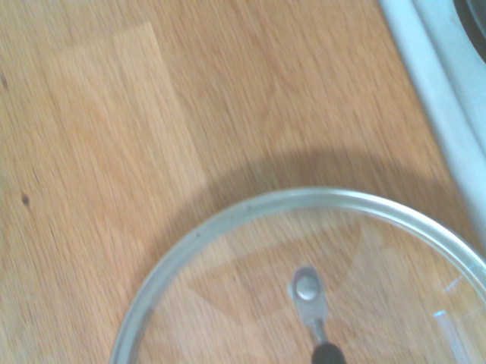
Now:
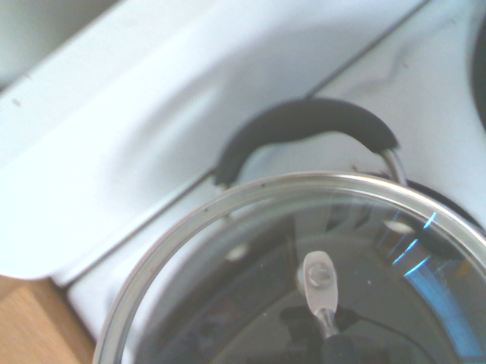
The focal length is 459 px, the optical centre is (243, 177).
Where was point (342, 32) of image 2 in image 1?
out of view
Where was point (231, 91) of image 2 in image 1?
out of view
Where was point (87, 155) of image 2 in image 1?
out of view
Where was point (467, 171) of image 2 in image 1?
out of view
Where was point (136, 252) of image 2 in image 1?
out of view
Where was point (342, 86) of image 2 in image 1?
out of view
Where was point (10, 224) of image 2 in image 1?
out of view
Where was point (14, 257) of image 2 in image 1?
out of view
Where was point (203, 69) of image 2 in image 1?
out of view
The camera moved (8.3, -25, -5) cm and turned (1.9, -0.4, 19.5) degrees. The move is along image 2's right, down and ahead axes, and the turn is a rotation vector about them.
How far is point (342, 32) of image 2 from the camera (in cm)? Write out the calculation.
Same point in image 1: out of view, so can't triangulate
Estimated depth ≈ 26.3 cm
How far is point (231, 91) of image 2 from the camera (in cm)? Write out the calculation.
Same point in image 1: out of view, so can't triangulate
Estimated depth ≈ 24.4 cm
